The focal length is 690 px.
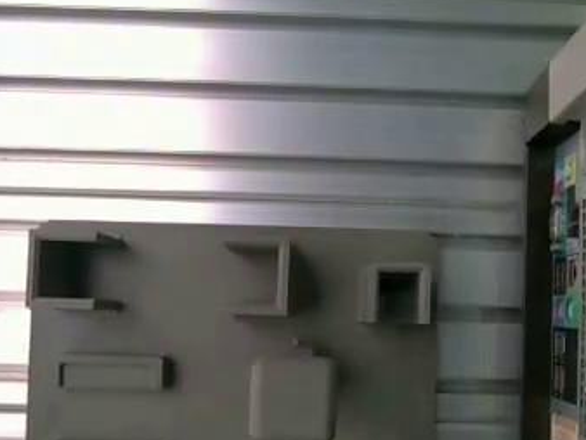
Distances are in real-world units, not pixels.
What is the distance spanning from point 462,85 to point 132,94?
0.601 ft

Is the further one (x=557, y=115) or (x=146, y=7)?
(x=146, y=7)

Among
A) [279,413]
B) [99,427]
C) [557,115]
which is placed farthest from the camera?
[99,427]

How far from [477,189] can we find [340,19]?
0.122 metres

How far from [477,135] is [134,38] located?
198 mm

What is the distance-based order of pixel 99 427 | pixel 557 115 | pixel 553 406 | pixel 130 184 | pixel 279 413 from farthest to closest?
pixel 130 184
pixel 99 427
pixel 553 406
pixel 557 115
pixel 279 413

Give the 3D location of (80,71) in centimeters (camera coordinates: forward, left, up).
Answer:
(40.1, 11.7, 8.1)

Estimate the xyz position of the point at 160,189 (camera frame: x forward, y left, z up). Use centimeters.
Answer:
(39.0, 7.2, 1.6)

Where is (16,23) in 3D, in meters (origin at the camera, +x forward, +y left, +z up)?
(0.407, 0.153, 0.108)

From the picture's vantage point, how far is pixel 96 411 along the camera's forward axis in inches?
14.49

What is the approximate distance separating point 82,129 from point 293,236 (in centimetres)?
13.2

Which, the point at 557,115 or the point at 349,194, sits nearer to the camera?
the point at 557,115

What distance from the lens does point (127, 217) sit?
38.9 centimetres

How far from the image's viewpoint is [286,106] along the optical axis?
1.284ft

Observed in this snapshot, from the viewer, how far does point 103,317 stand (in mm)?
375

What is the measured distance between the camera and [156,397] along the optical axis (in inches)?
14.48

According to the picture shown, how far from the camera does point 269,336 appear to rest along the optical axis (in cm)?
36.9

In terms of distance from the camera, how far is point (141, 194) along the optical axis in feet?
1.281

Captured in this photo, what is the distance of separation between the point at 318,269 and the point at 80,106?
0.525ft

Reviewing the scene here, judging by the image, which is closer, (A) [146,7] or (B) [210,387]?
(B) [210,387]

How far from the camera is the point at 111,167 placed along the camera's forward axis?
0.394m

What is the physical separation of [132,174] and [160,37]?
78 millimetres

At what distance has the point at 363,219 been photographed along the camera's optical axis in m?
0.381
